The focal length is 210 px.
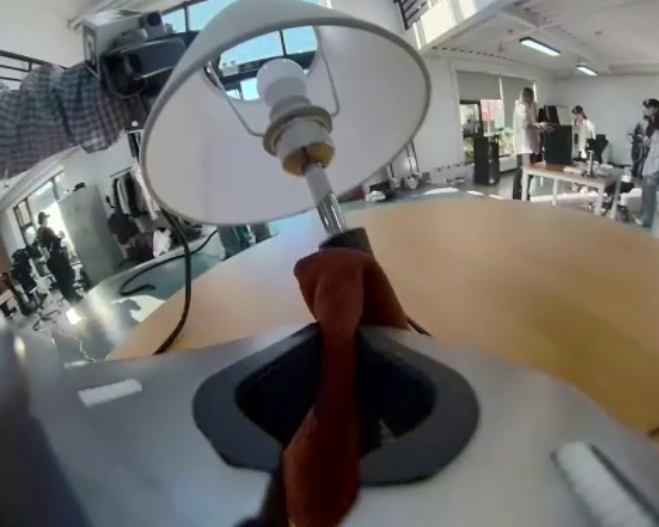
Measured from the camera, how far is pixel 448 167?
10.715 ft

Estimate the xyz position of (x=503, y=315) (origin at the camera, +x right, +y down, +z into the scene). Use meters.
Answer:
(0.178, 0.062, 0.183)

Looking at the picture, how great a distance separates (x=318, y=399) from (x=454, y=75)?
473.3cm

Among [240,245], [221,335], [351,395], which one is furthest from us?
[240,245]

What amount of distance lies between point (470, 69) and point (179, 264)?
5.835 meters

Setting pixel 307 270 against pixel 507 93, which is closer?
pixel 307 270

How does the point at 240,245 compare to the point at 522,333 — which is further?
the point at 240,245

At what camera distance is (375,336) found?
0.095 meters

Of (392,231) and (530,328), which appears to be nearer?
(530,328)

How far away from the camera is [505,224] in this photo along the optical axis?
0.328m

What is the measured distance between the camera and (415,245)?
35.0 centimetres

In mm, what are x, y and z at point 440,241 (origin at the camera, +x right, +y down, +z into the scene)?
(193, -34, 339)

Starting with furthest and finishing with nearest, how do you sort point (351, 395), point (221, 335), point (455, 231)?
point (455, 231)
point (221, 335)
point (351, 395)

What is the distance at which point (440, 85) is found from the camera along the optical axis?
2.603 m

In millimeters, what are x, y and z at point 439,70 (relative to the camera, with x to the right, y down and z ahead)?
(1929, -3312, 2478)

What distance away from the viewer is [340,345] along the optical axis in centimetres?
10.4

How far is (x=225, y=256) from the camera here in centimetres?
247.2

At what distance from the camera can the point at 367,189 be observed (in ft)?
11.122

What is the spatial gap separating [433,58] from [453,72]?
18.40 inches

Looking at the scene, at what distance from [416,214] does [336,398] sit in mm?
455

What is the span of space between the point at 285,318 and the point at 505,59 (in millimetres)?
5256

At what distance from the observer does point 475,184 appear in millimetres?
3233

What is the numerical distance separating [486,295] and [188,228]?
399.6 cm
